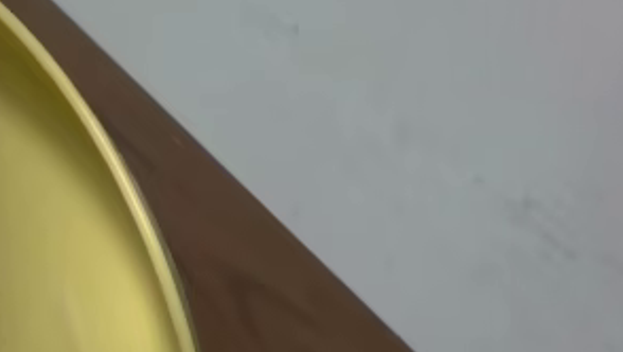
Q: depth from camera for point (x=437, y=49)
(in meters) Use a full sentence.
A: The z-distance from the camera to point (x=437, y=49) is 0.510 m.
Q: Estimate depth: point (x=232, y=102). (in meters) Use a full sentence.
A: Point (x=232, y=102) appears at a camera distance of 0.611 m.
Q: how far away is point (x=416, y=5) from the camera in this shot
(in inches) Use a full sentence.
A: In camera coordinates, point (x=416, y=5) has a depth of 20.2 in.
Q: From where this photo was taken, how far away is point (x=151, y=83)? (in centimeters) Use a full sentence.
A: Point (x=151, y=83) lies at roughly 65.8 cm from the camera.
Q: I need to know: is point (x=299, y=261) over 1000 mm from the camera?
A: No
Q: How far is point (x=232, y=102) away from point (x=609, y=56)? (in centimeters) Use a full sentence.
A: Between point (x=232, y=102) and point (x=609, y=56), the distance is 29.4 cm.
